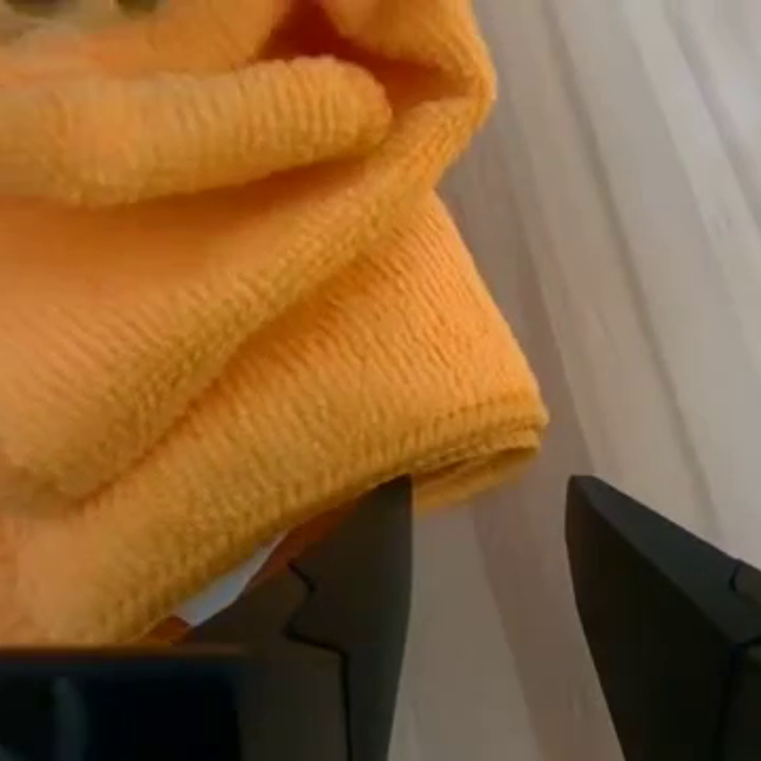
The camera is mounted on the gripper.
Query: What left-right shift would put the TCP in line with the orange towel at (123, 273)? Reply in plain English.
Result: The side-to-side move that centers the gripper on the orange towel at (123, 273) is 0.054 metres to the left.
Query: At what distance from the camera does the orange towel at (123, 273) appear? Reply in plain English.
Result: The camera sees the orange towel at (123, 273) at a depth of 0.095 metres.
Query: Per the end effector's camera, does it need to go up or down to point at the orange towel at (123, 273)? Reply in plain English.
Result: To point straight at the orange towel at (123, 273), the robot's hand shifts in its camera picture up.
